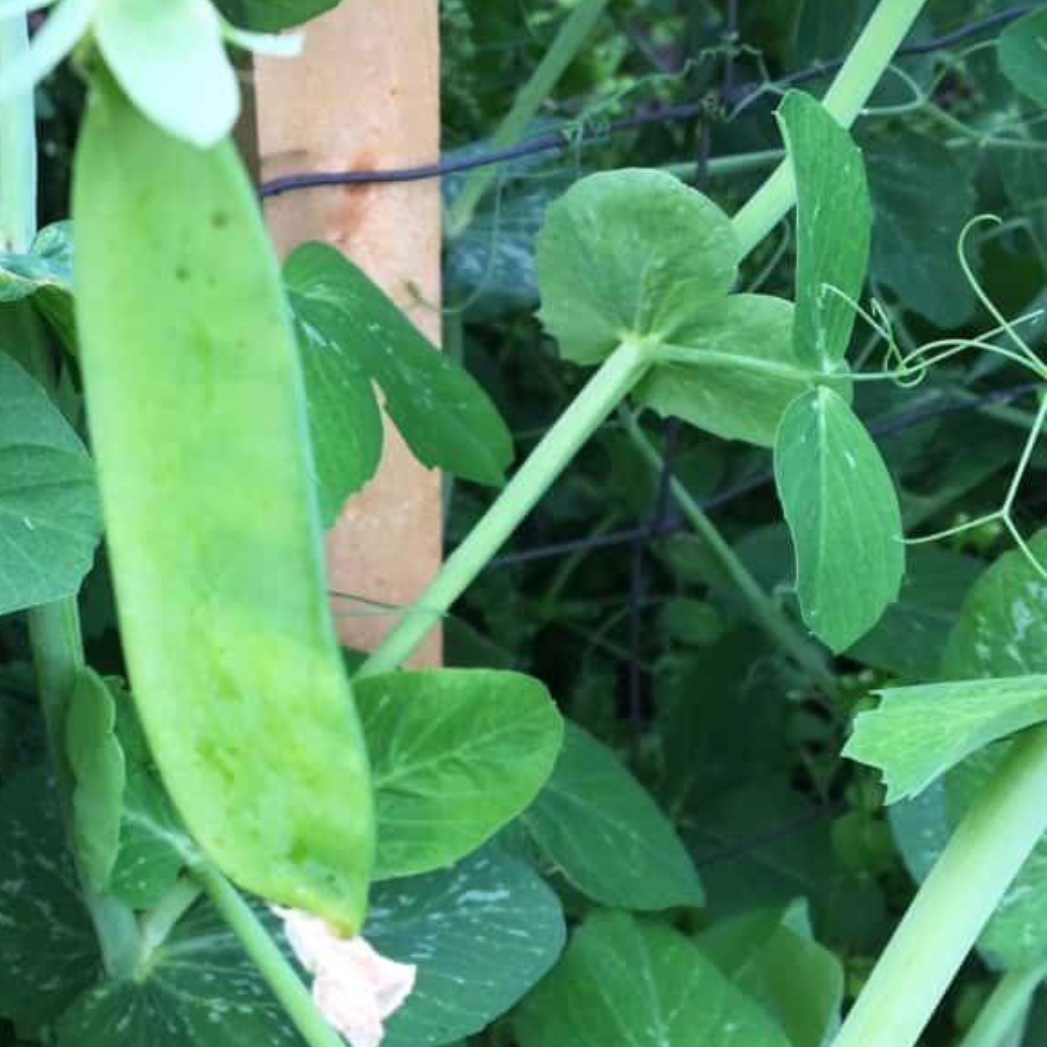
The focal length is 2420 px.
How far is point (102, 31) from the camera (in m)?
0.18
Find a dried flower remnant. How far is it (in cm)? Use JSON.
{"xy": [347, 978], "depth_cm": 23.0}
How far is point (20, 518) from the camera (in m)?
0.32
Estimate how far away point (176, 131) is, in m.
0.19
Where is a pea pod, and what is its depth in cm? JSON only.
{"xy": [215, 512], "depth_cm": 20.1}
